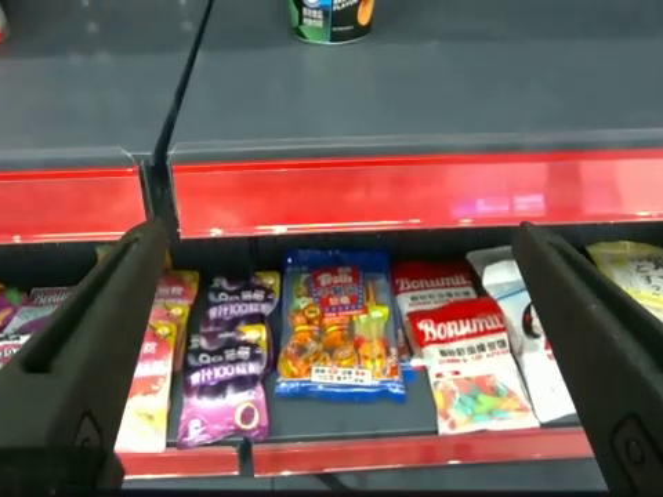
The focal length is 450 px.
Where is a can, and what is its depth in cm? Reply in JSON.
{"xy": [329, 21], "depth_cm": 33.1}
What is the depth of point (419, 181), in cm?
24.5
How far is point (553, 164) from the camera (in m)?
0.242
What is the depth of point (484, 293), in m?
0.663
